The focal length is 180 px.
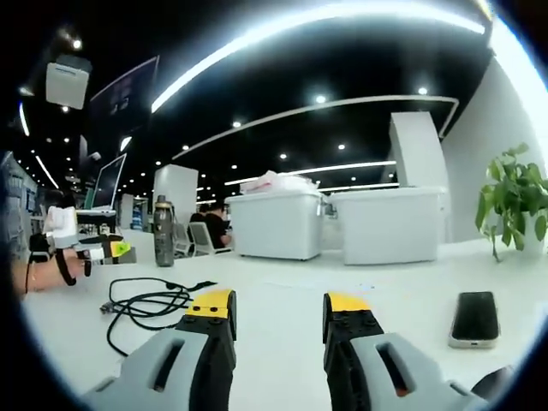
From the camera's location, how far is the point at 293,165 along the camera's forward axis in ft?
16.736

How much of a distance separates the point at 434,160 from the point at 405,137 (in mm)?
584

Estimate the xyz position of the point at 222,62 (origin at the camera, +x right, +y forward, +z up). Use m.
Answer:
(-0.819, 1.746, 1.925)

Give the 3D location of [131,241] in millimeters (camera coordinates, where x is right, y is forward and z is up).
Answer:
(-1705, 1469, -393)

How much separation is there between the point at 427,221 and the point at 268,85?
2701 millimetres

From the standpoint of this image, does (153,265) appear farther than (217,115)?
No

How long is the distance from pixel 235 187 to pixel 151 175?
287.1cm

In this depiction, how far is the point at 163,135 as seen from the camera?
128.30 inches

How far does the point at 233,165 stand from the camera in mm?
5041

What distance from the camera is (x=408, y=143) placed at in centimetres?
214.5

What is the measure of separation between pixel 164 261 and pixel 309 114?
10.571 ft

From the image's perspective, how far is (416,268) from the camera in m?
0.397

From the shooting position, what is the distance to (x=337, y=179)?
4.978 metres

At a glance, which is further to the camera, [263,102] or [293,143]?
[293,143]

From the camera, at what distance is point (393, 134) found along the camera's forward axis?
99.76 inches

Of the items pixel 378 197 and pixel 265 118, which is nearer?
pixel 378 197

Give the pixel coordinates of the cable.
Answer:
(145, 304)

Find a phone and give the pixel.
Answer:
[475, 318]

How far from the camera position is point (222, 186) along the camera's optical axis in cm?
534.7
